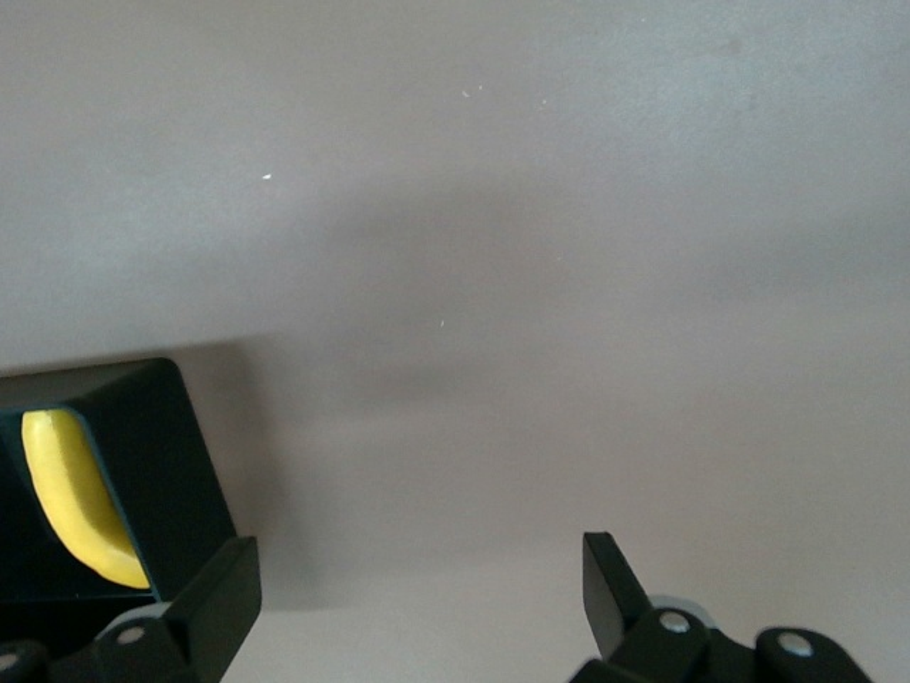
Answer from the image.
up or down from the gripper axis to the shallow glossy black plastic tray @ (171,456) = down
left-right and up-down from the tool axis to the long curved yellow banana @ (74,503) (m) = 0.285 left, 0.093 down
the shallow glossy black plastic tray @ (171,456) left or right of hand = left
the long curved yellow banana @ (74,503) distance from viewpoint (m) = 0.423
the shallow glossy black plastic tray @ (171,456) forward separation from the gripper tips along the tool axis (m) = 0.228
